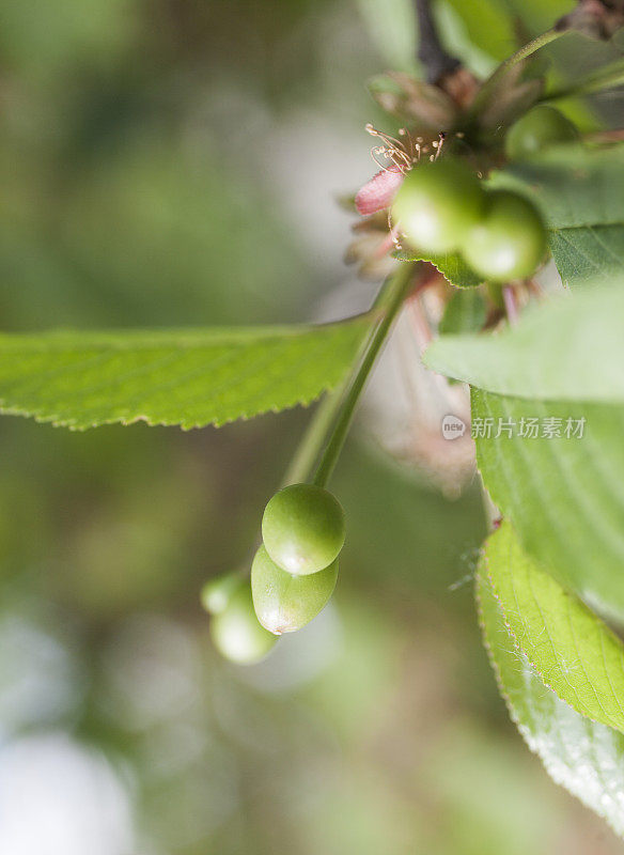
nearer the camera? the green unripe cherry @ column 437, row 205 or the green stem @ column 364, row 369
green unripe cherry
